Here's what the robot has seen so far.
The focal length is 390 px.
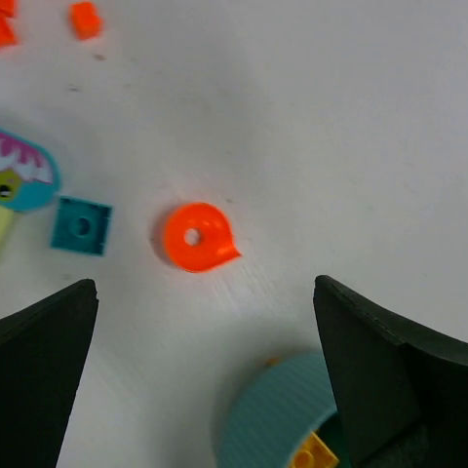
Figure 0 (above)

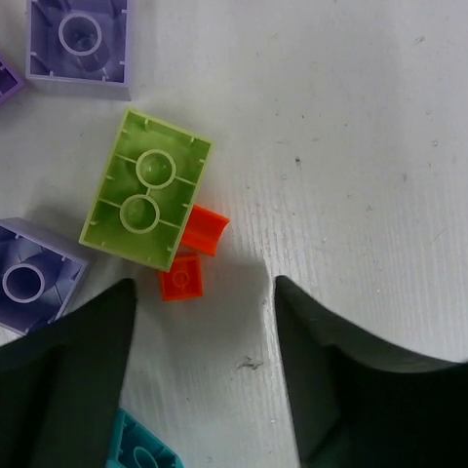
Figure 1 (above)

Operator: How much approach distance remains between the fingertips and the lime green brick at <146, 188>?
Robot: 1.8 centimetres.
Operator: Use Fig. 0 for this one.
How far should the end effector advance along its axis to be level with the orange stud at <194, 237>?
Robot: 9.1 centimetres.
